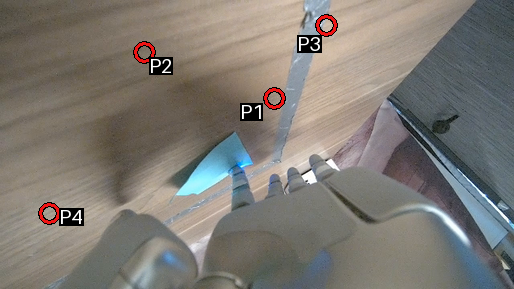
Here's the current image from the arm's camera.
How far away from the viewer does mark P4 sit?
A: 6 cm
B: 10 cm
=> B
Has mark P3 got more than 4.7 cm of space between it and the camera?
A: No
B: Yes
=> B
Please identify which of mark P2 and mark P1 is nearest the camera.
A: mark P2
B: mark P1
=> A
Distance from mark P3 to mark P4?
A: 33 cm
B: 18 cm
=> B
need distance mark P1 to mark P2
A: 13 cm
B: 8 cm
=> B
